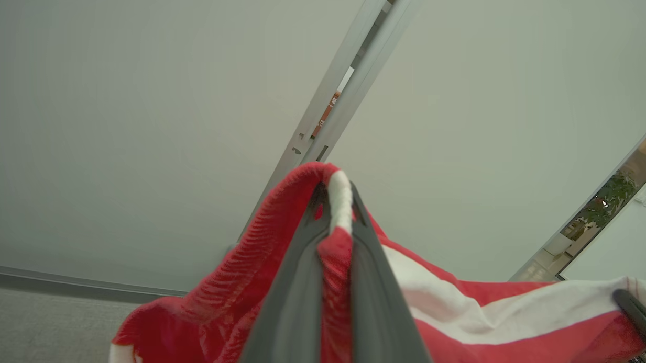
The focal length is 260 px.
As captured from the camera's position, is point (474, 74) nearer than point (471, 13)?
No

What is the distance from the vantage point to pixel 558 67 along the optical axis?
0.515 metres

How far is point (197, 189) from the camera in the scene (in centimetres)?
43.8

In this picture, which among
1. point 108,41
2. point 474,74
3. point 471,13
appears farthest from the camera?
point 474,74

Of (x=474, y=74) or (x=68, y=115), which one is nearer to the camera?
(x=68, y=115)

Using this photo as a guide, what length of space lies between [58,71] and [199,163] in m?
0.208

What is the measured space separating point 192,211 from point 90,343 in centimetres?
28.4

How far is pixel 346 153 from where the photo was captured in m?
0.482

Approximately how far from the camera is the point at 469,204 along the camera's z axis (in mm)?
649

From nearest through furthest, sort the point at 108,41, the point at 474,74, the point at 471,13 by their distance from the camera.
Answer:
1. the point at 108,41
2. the point at 471,13
3. the point at 474,74

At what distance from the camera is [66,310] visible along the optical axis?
0.206m

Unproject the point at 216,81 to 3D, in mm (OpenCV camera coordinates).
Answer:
(-153, -145, 363)

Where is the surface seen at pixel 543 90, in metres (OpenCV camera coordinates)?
(0.488, -0.203, 0.534)

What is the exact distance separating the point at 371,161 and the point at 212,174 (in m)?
0.294

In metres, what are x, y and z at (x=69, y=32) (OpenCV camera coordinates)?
(-0.311, -0.183, 0.294)

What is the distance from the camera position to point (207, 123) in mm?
390

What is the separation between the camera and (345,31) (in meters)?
0.374

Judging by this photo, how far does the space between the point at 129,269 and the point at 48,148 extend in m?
0.249

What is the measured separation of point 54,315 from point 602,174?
4.142ft

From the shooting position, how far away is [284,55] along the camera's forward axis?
0.370 metres

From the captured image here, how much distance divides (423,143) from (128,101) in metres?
0.507

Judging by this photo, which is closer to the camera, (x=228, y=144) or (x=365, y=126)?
(x=228, y=144)

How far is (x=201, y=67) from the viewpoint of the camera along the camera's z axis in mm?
350
